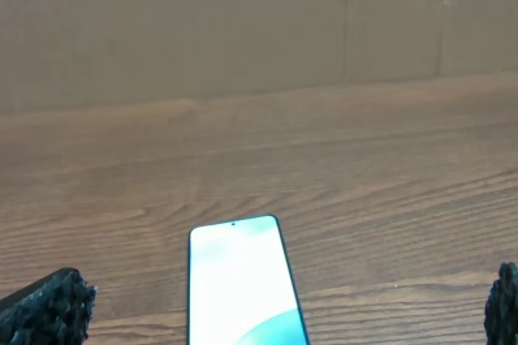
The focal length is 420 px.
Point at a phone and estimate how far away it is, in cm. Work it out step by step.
Position in the image: (247, 332)
Edge pixels: (189, 296), (296, 296)
Size in the image = 296 - 189 = 107 px
True size ~ 7.4 cm
Distance from the camera = focal length * true size / size in the image = 420 * 7.4 / 107 = 29.0 cm
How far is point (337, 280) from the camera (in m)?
0.31
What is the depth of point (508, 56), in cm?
64.7
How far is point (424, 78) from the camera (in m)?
0.64
